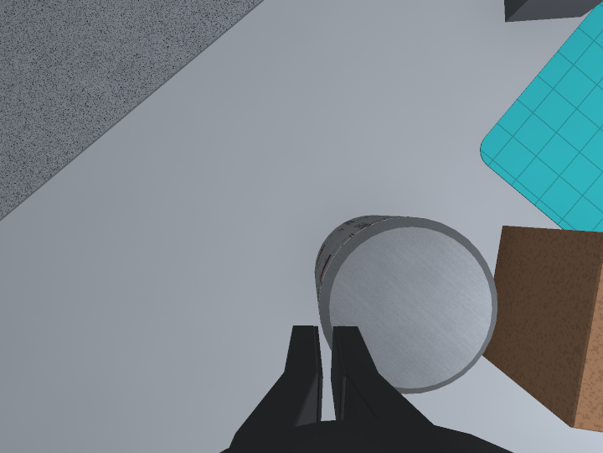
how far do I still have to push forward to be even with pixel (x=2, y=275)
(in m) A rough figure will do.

Approx. 0.16 m

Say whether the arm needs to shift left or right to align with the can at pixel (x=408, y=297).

Right

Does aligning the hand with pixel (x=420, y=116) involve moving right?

Yep

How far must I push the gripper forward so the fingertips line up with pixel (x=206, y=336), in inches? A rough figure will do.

Approx. 6 in

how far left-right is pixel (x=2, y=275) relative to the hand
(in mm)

Left by 204 mm

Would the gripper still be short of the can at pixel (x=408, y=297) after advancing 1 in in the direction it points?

Yep

